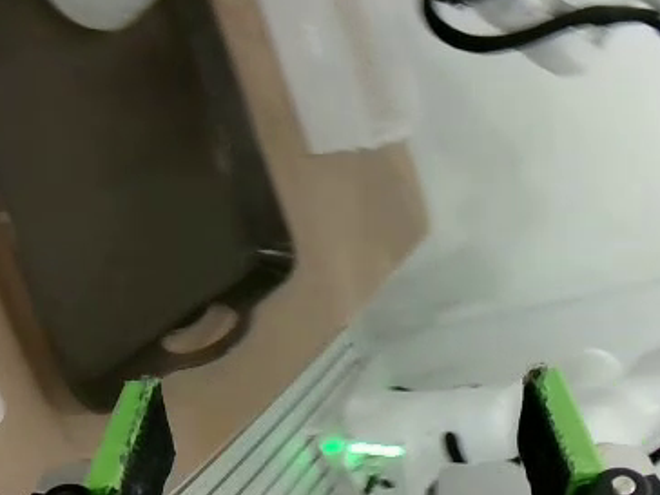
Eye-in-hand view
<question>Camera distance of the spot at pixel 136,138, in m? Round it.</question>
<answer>0.49 metres.</answer>
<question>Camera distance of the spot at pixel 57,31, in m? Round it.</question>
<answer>0.43 metres.</answer>
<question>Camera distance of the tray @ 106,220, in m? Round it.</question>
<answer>0.45 metres.</answer>
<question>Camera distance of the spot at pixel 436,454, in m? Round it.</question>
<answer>0.93 metres.</answer>
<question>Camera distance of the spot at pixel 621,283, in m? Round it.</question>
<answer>1.74 metres.</answer>
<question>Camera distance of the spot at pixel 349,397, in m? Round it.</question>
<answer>1.01 metres.</answer>
